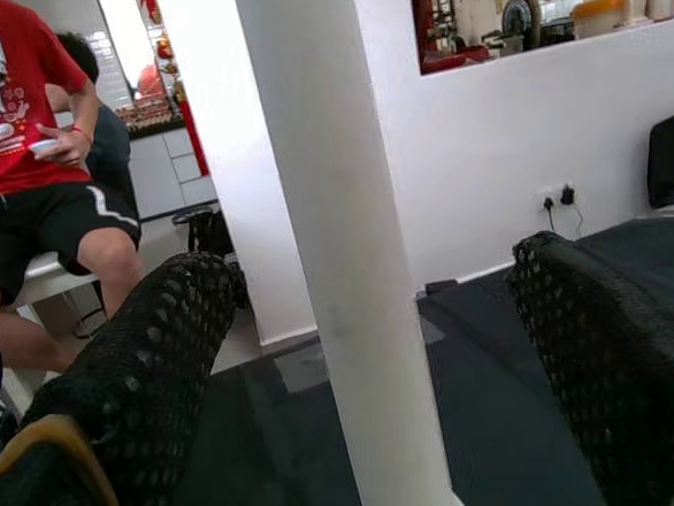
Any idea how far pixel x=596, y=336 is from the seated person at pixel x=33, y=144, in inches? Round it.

54 inches

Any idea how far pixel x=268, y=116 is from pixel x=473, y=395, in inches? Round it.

11 inches

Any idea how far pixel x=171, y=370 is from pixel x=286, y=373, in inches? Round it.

14 inches

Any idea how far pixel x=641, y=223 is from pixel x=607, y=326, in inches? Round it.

22 inches

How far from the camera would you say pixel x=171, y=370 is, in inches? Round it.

3 inches

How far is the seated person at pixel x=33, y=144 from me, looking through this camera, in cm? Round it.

114 centimetres

